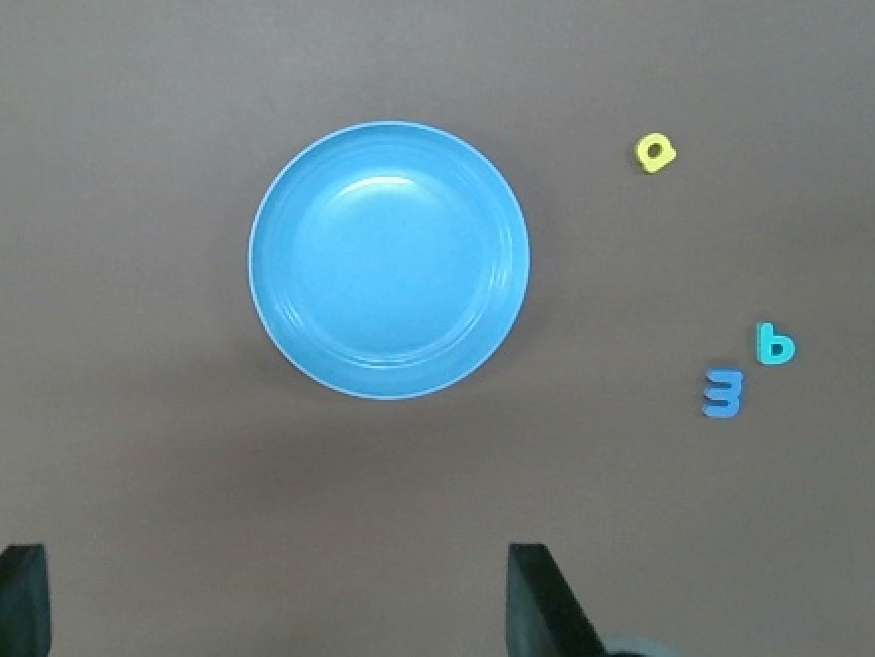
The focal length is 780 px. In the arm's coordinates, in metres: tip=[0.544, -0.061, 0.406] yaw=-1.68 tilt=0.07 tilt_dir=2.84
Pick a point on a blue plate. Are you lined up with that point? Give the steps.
Blue plate: pixel (390, 260)
Going straight down, the gripper lands at: (322, 267)
Offset right in the image ≈ 0.049 m
Offset up in the image ≈ 0.004 m
Image right, in the arm's axes = (cos(yaw), sin(yaw)) = (cos(-1.68), sin(-1.68)) = (-0.109, -0.994)
Image up, in the arm's axes = (-sin(yaw), cos(yaw)) = (0.994, -0.109)
Move = offset right × image right + offset up × image up = 0.049 × (-0.109, -0.994) + 0.004 × (0.994, -0.109) = (-0.001, -0.049) m
Goal = tip + move = (0.544, -0.061) + (-0.001, -0.049) = (0.543, -0.110) m
Distance to move = √((-0.001)² + (-0.049)²) = 0.049 m
Lined up (within 0.02 m)? 0.049 ≥ 0.02, so no
